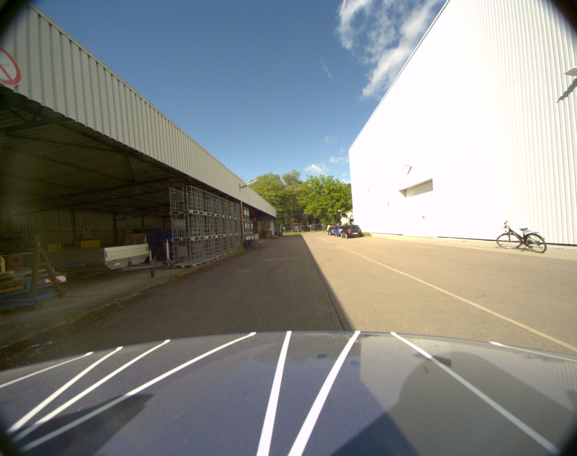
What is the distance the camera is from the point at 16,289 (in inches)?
153

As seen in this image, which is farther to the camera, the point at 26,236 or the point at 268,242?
the point at 268,242

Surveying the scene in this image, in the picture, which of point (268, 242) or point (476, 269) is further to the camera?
point (268, 242)

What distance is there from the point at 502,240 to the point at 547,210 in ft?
6.51

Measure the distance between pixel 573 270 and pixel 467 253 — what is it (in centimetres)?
356

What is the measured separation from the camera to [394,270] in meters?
7.27

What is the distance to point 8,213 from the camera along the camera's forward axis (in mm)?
13134

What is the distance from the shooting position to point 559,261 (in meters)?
6.33

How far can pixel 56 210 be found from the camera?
1295 cm

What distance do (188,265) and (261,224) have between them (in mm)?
25245

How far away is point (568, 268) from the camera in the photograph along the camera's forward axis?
5.61 metres

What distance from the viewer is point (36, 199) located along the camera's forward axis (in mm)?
13077

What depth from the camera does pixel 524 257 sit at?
7235 mm

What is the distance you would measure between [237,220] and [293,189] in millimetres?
50895

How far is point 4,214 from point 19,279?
15.4 m

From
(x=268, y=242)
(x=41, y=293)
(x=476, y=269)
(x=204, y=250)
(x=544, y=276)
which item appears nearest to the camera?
(x=41, y=293)

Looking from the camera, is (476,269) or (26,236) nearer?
(476,269)

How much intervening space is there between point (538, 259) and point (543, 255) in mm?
282

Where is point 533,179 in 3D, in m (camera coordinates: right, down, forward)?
(10.12, -2.11, 8.40)

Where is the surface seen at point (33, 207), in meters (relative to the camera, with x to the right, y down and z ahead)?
(-16.46, -1.47, 13.03)

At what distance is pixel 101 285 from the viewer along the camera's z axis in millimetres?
6890

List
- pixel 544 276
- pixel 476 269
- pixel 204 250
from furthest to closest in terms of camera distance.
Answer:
pixel 204 250 > pixel 476 269 > pixel 544 276

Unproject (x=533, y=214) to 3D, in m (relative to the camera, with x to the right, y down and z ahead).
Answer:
(10.27, -0.67, 8.53)
